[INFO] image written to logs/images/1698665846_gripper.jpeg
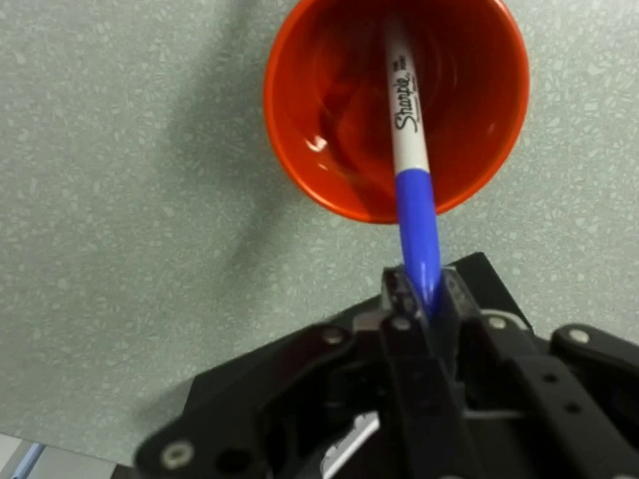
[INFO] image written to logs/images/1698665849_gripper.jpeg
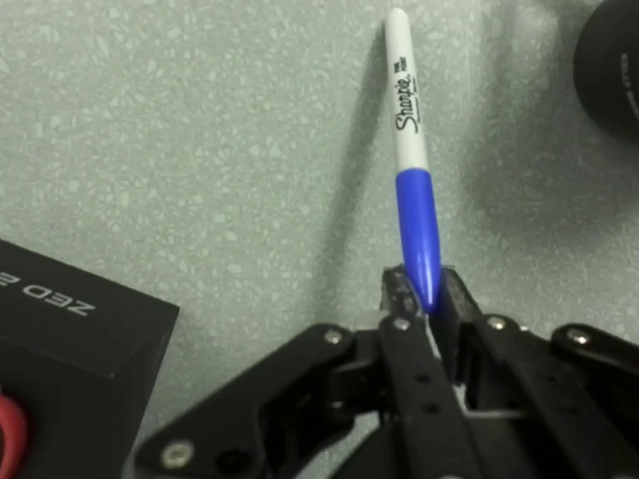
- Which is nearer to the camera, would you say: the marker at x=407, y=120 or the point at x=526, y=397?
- the point at x=526, y=397
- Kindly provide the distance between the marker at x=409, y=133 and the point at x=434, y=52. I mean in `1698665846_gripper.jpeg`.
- 64 mm
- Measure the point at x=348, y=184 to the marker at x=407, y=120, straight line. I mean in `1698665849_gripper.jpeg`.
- 58 mm
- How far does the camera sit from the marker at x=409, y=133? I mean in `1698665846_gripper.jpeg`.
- 182 mm
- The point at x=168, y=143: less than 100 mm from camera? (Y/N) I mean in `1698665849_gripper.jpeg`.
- N
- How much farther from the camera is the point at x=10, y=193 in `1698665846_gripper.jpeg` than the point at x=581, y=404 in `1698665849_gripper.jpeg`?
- 182 mm
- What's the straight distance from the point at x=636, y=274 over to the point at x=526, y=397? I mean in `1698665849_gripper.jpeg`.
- 188 mm
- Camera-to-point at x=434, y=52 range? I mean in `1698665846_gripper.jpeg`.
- 222 mm
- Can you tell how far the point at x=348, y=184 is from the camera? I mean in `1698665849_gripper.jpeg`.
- 237 mm
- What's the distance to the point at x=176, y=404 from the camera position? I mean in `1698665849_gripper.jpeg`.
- 268 mm
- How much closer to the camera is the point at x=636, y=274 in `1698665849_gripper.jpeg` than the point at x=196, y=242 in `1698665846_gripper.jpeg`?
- 45 mm
